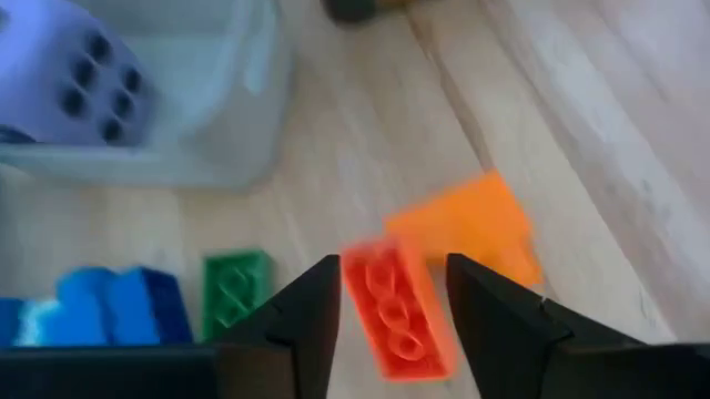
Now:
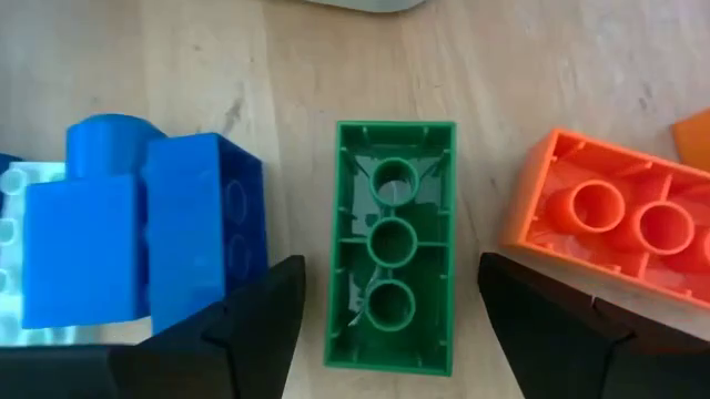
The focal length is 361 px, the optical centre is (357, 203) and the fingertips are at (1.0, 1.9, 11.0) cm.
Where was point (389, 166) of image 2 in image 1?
[233, 277]
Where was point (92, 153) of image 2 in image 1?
[73, 292]
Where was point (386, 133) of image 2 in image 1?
[230, 261]
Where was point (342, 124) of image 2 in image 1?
[208, 259]
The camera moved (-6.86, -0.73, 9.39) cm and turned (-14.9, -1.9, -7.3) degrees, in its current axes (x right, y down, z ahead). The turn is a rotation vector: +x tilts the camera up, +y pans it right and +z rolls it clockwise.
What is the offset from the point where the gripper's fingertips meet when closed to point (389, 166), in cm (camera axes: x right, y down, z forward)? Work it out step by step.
Match in image 1: (233, 277)
Lens distortion: small
Corrected for the turn = (233, 277) rotated by (14.9, 1.9, 7.3) degrees = (246, 167)
Disparity in x = 246 - 389 = -143 px
Pixels from centre = 246 - 357 = -111 px
Depth = (focal length · move right - pixels from centre · move ahead) / disparity = (361 · (-6.86) - (-111) · 9.39) / (-143) = (-2476.46 - (-1042.29)) / (-143) = -1434.17 / (-143) = 10.0 cm
Right of the camera = (x - centre x) · depth / focal length = (389 - 357) · 10.0 / 361 = 0.9 cm
Down from the camera = (y - centre y) · depth / focal length = (166 - 203) · 10.0 / 361 = -1.0 cm
From the fingertips = (right, down, depth) - fingertips = (0.9, -1.0, 10.0) - (1.0, 1.9, 11.0) = (-0.1, -2.9, -1.0) cm
Would closing now pinch that exact spot? no
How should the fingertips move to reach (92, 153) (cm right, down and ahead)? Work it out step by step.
Match in image 1: (73, 292)
Lens distortion: small
Corrected for the turn = (73, 292) rotated by (14.9, 1.9, 7.3) degrees = (94, 161)
Disparity in y = 161 - 153 = 8 px, too small to triangulate
Depth by eye ≈ 9.7 cm
Right of the camera = (x - centre x) · depth / focal length = (92 - 357) · 9.7 / 361 = -7.1 cm
Down from the camera = (y - centre y) · depth / focal length = (153 - 203) · 9.7 / 361 = -1.3 cm
From the fingertips = (right, down, depth) - fingertips = (-7.1, -1.3, 9.7) - (1.0, 1.9, 11.0) = (-8.1, -3.2, -1.3) cm
Would closing now pinch that exact spot? no
